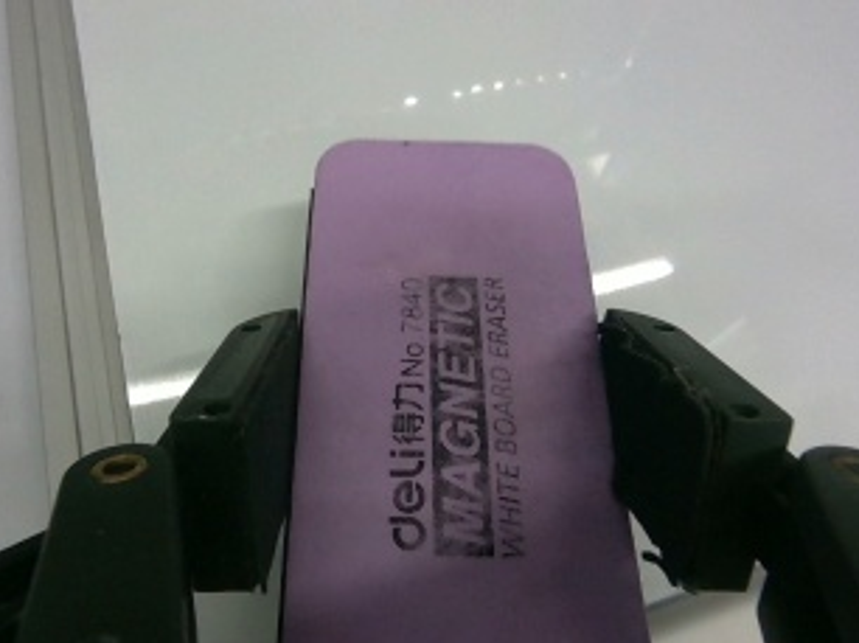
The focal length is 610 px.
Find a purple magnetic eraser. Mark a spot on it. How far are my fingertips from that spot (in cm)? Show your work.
Where the fingertips would meet: at (445, 377), depth ≈ 11.4 cm
Purple magnetic eraser: at (461, 568), depth ≈ 7.8 cm
Forward = object depth - fingertip depth = 7.8 - 11.4 = -3.6 cm
Right of the fingertips ≈ -0.1 cm
Down from the fingertips ≈ 2.2 cm
Total distance = sqrt(forward^2 + right^2 + down^2) = sqrt((-3.6)^2 + (-0.1)^2 + 2.2^2) = 4.2 cm
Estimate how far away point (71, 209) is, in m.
0.151
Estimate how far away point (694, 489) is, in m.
0.069
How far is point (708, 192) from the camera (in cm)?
16.1
